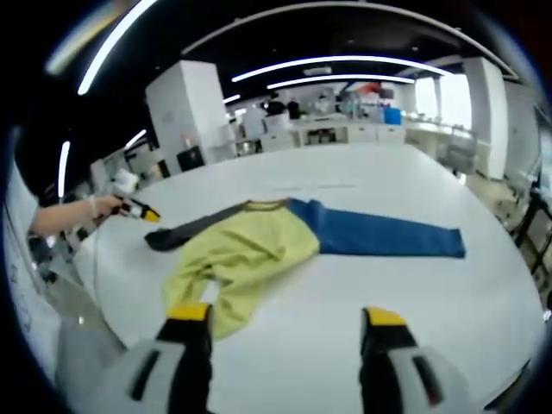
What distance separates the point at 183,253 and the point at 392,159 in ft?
2.778

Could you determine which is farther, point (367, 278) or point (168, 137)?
point (168, 137)

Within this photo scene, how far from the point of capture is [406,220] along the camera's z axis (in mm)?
330

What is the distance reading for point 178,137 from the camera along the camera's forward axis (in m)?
2.390

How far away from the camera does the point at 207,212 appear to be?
1.817 ft

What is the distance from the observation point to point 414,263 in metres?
0.241

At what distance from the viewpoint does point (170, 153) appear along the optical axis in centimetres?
257.6

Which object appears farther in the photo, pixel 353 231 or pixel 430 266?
pixel 353 231

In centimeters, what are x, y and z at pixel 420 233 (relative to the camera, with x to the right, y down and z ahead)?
(27.6, 1.9, 28.9)

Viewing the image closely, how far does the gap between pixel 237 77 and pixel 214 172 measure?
16.084 ft

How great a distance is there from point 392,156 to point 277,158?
603 mm

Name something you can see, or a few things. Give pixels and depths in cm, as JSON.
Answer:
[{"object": "olive collar", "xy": [266, 205], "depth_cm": 49.2}, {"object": "yellow-green garment", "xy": [246, 249], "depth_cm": 35.5}, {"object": "white round table", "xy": [362, 285], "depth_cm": 24.1}, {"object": "flat blue strip", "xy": [379, 235], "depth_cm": 31.5}]

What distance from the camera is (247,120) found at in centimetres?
222.3

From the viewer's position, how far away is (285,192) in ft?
1.808

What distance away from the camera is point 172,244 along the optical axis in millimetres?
431

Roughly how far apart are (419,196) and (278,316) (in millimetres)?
465

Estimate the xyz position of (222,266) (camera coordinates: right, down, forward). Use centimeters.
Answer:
(-11.0, 7.9, 30.9)

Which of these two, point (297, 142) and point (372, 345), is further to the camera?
point (297, 142)
